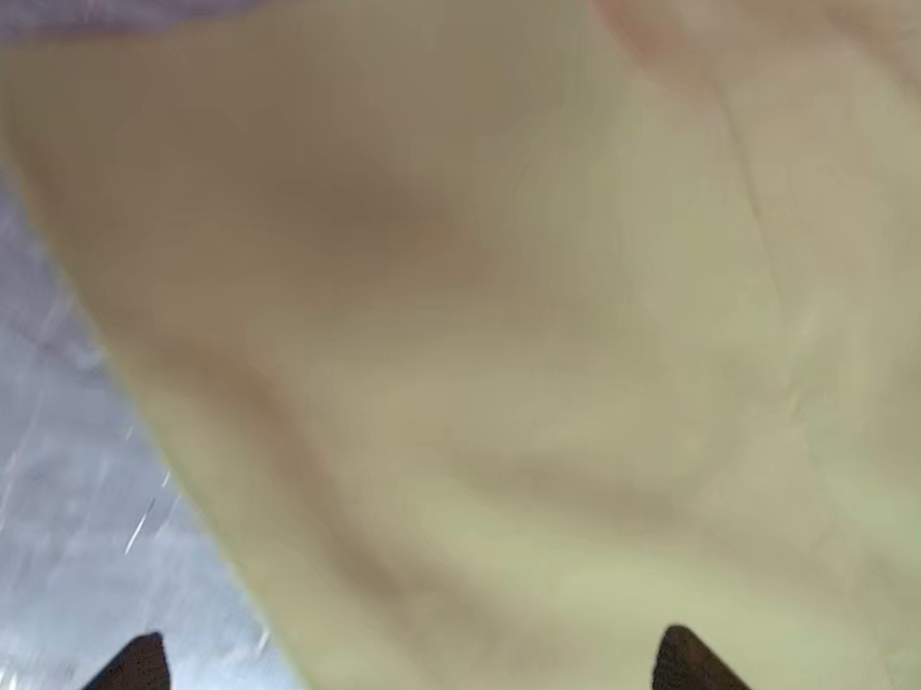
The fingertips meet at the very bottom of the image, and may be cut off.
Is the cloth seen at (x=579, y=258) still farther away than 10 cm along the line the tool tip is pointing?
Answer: Yes.
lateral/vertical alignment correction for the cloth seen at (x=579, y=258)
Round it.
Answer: Right: 6 cm and up: 1 cm.
